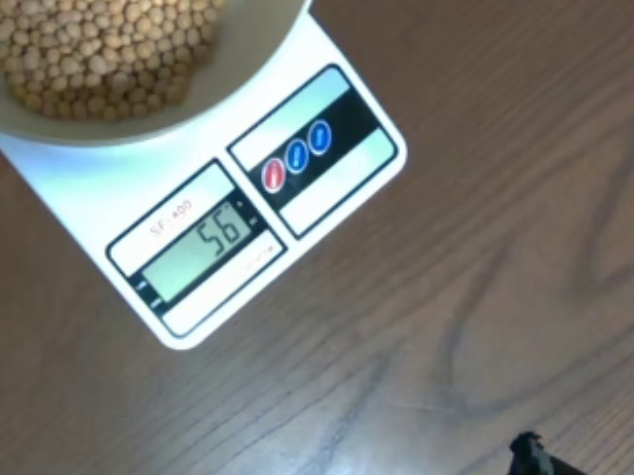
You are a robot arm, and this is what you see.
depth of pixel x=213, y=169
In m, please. Somewhere near 0.31m.
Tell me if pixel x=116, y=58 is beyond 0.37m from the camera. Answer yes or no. no
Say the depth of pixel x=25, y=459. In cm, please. Looks like 29cm.
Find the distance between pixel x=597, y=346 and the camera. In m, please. Its depth is about 0.37m.
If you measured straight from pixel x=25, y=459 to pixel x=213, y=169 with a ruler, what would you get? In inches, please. Roughly 6in in a straight line.
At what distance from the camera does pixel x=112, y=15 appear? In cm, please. About 27cm from the camera.
